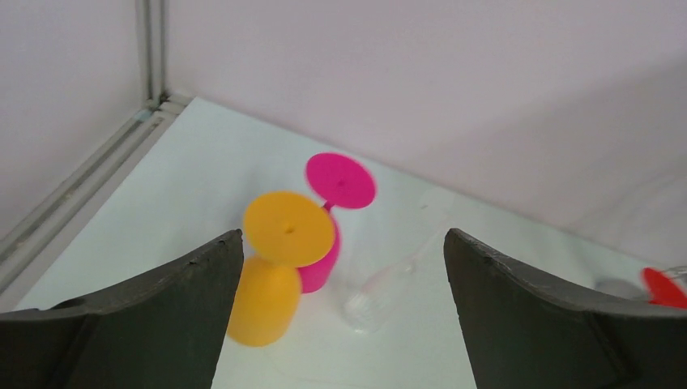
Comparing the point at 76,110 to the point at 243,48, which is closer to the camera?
the point at 76,110

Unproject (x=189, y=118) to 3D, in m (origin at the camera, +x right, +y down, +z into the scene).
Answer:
(-0.255, -0.123, 0.563)

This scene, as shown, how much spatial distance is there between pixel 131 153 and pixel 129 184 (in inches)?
3.38

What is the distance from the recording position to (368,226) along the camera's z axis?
0.54 metres

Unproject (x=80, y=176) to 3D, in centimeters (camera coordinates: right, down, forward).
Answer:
(-35.7, -2.5, 46.4)

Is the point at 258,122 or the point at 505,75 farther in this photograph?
the point at 258,122

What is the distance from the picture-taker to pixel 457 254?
131 mm

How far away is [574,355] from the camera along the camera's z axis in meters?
0.07

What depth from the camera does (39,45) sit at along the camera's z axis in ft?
1.16

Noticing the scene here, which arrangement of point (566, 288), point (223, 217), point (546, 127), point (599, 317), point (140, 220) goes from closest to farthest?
point (599, 317), point (566, 288), point (140, 220), point (223, 217), point (546, 127)

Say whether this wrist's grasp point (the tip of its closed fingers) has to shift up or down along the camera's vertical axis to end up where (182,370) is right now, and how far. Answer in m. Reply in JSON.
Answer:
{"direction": "down", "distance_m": 0.029}

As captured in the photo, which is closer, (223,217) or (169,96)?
(223,217)

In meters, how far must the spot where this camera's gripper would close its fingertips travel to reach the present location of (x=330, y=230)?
0.15

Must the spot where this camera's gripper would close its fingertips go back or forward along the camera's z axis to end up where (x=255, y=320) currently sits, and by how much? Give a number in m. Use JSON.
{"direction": "forward", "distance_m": 0.187}

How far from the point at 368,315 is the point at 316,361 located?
8.8cm

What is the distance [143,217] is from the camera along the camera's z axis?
423mm

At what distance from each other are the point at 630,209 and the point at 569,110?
0.29 m

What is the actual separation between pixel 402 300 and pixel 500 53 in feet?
1.25

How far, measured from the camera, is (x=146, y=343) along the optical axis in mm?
77

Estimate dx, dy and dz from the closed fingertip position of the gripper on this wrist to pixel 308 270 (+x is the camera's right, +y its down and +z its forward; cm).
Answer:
(-4.2, 6.7, 25.1)

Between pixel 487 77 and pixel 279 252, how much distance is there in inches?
17.15

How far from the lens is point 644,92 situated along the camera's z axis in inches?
20.44

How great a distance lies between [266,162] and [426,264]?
0.30m

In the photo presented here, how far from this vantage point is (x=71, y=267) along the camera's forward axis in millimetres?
359

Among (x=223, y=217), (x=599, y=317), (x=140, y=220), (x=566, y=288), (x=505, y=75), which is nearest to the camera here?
(x=599, y=317)

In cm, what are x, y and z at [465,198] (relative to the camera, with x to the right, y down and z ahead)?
(23.4, 0.8, 68.2)

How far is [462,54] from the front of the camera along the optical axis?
0.51m
